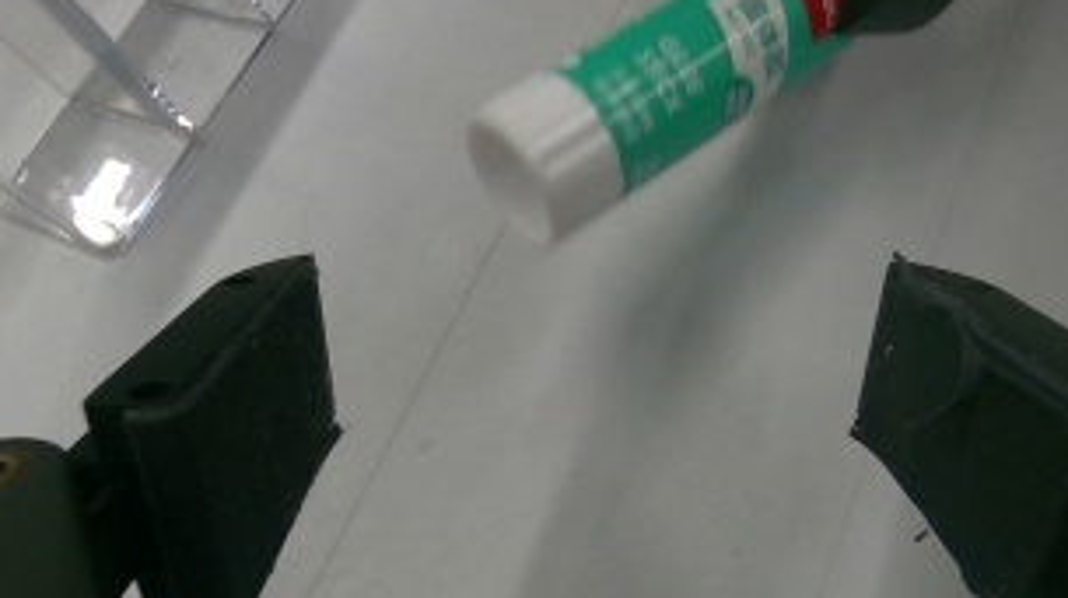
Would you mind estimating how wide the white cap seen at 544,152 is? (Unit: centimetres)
2.2 cm
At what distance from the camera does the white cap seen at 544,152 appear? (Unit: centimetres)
11.6 cm
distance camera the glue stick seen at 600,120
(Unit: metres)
0.118 m
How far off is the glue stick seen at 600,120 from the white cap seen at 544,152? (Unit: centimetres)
1.0 cm
